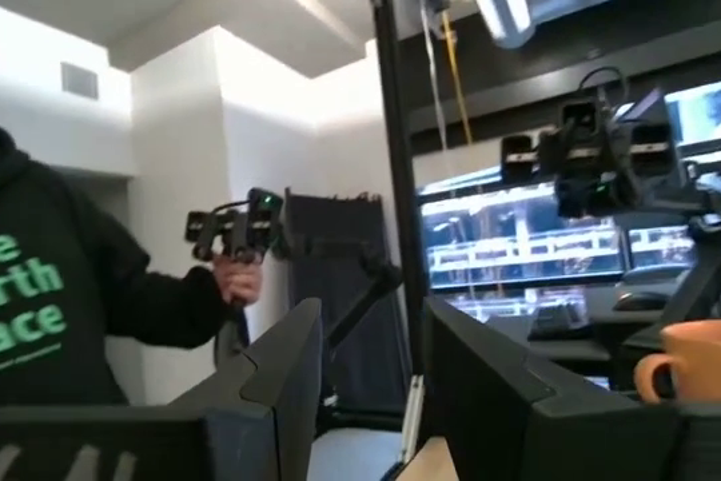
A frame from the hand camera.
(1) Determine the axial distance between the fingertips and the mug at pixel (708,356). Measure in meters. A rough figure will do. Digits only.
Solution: 0.15
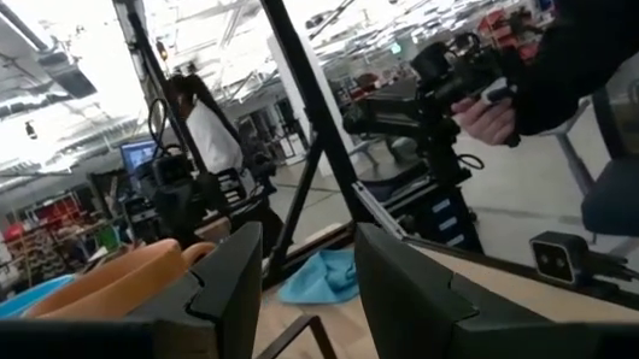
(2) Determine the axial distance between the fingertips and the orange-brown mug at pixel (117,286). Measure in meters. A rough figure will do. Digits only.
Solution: 0.06
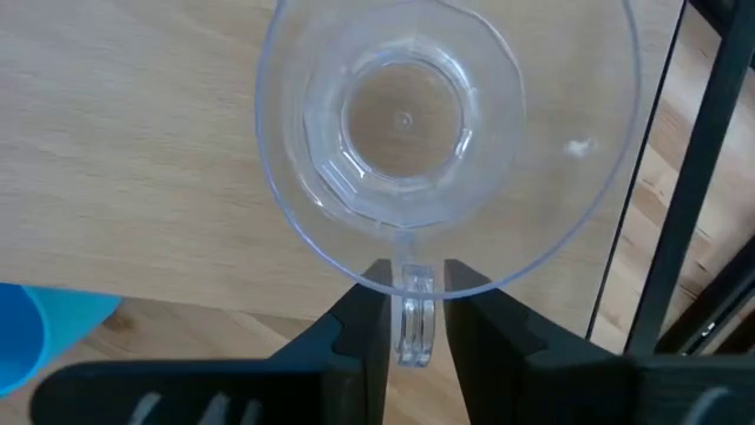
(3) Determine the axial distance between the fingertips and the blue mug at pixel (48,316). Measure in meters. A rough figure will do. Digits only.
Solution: 0.08
